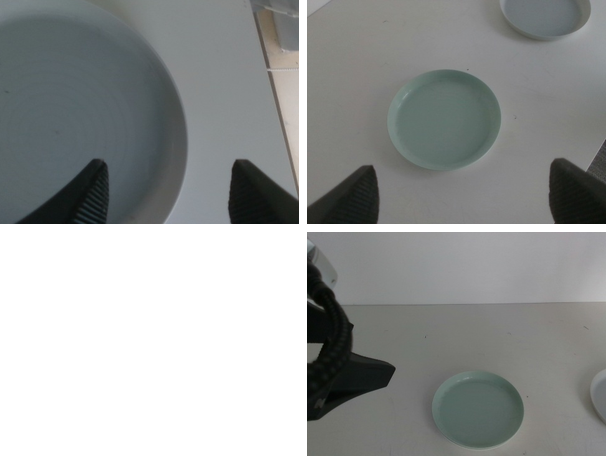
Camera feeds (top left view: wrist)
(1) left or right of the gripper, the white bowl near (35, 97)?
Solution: I'm going with left.
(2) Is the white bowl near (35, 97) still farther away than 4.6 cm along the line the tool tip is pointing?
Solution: yes
